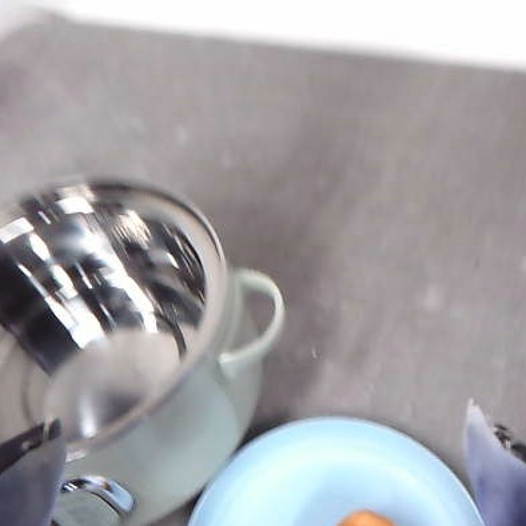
the steamer at pixel (219,402) left-right offset from the gripper axis ... Left 31 mm.
gripper approach distance the steamer at pixel (219,402) ... 231 mm.
